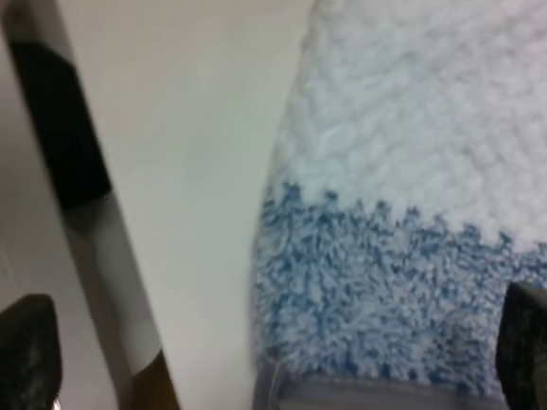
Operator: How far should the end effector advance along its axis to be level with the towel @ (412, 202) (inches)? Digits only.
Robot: 1.4
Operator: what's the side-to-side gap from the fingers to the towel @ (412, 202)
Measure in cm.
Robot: 3.8 to the right
